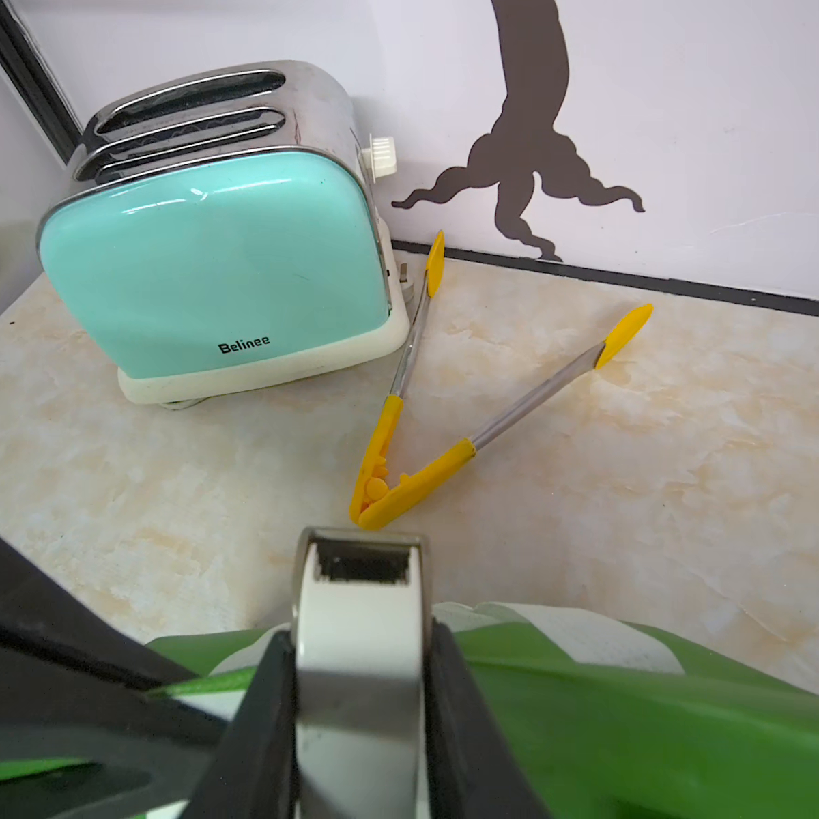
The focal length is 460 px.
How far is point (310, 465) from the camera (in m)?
0.40
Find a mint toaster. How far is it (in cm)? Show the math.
Pixel: (218, 251)
Opposite edges: (44, 267), (374, 201)
Apparent size = √((374 - 44)² + (267 - 201)²) = 337 px
Physical size ≈ 24.1 cm
Distance from the camera = focal length · physical size / apparent size = 460 · 24.1 / 337 = 32.9 cm
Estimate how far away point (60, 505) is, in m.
0.41
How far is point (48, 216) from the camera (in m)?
0.32
